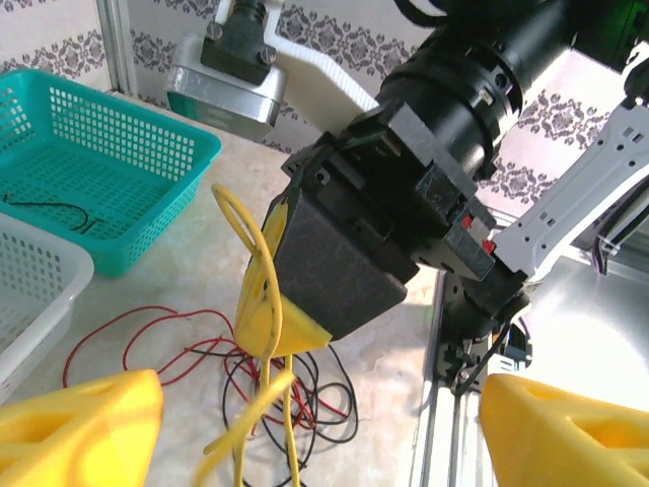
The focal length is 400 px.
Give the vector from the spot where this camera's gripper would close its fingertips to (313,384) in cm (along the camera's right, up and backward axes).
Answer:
(-0.5, -12.8, -37.9)

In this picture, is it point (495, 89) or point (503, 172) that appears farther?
point (503, 172)

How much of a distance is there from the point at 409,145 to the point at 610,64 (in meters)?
0.125

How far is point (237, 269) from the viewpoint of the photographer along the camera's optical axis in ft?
1.853

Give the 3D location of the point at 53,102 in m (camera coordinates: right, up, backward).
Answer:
(-0.419, 0.228, -0.625)

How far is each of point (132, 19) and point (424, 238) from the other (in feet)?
2.808

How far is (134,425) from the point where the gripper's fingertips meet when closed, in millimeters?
41

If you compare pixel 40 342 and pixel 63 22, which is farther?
pixel 63 22

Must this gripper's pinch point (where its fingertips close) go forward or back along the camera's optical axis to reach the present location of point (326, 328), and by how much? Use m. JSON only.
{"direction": "forward", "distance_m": 0.058}

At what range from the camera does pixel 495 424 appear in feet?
0.286

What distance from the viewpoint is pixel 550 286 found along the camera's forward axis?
67.6cm

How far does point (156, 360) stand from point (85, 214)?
0.257 m

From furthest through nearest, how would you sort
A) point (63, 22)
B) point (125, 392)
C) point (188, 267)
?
point (63, 22)
point (188, 267)
point (125, 392)

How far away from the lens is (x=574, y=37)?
17.8 cm

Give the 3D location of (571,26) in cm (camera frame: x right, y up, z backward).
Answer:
(11.0, 9.6, -17.1)

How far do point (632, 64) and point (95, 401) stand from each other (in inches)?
9.55

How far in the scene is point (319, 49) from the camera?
0.698 meters

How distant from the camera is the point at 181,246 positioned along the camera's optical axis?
57.1cm

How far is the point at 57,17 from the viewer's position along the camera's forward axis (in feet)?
2.194

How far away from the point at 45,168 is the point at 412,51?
24.17 inches

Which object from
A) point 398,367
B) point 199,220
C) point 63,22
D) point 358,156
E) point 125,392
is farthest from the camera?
point 63,22

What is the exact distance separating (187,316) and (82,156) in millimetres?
355

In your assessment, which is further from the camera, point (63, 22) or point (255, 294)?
point (63, 22)

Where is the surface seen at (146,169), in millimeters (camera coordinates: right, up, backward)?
(-277, 124, -642)

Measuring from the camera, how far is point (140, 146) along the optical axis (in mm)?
623

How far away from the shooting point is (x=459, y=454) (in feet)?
1.483

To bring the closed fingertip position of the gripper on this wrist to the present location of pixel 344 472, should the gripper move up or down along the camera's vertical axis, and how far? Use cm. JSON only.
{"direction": "down", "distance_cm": 20.1}
